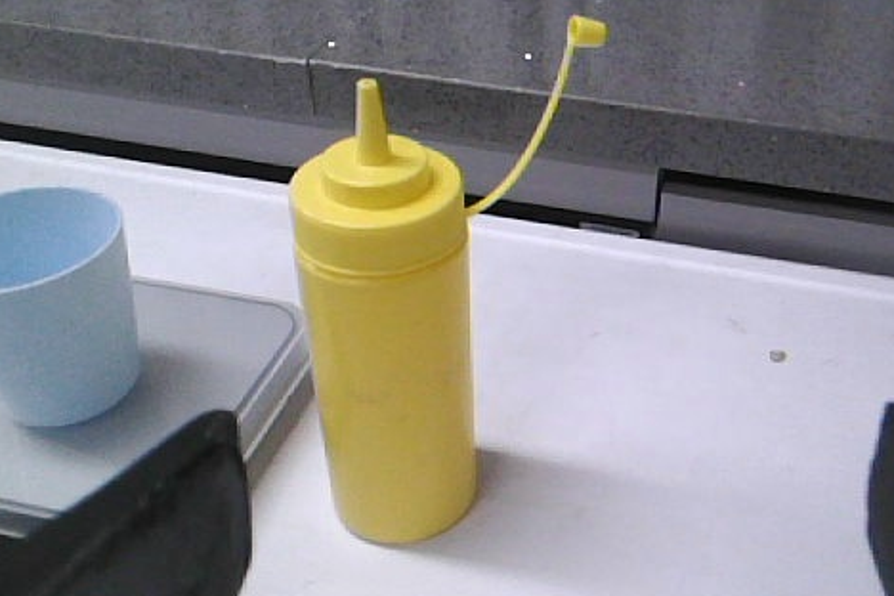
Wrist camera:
### From the jaws, how far left or right is the bottle located at (379, 203)? Round it.
I'd say 6 cm left.

### Distance, please: fingertips to the scale located at (230, 352). Round it.
36 cm in a straight line.

### What's the forward offset of the cup located at (42, 298) from the fingertips along the tool axis? Round it.
Estimated 22 cm.

### Along the gripper's pointing direction, how far is the fingertip plane from the bottle located at (379, 203)? Round it.
Approximately 20 cm.

### Is the cup located at (42, 298) leftward or rightward of the gripper?
Left.

